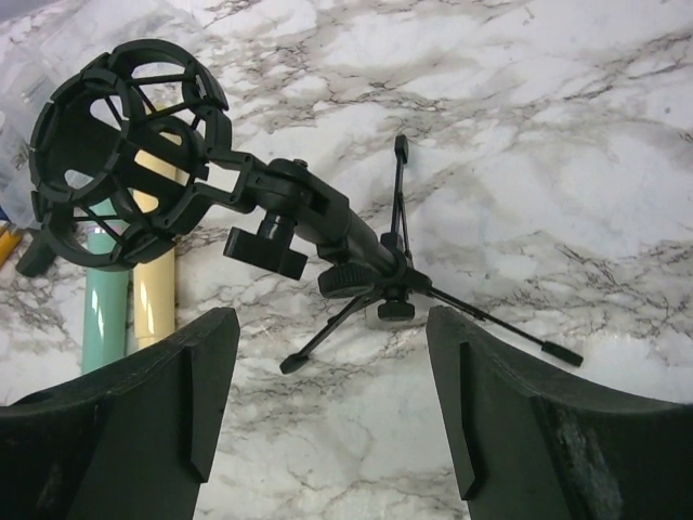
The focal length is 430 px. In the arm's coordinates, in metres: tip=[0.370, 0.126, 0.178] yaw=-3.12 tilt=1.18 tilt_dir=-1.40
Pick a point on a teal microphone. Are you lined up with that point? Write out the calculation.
Teal microphone: pixel (106, 287)
Spot straight below the gripper: (421, 350)
Offset right in the image ~ -0.273 m
Offset up in the image ~ 0.063 m
Image right, in the arm's axes = (cos(yaw), sin(yaw)) = (cos(-3.12), sin(-3.12)) = (-1.000, -0.022)
Image up, in the arm's axes = (-sin(yaw), cos(yaw)) = (0.022, -1.000)
Move = offset right * image right + offset up * image up = -0.273 * (-1.000, -0.022) + 0.063 * (0.022, -1.000) = (0.274, -0.057) m
Goal = tip + move = (0.370, 0.126) + (0.274, -0.057) = (0.644, 0.069) m
Length of the move = sqrt(0.274**2 + (-0.057)**2) = 0.280 m
Lined up (within 0.02 m)? 0.280 >= 0.02, so no
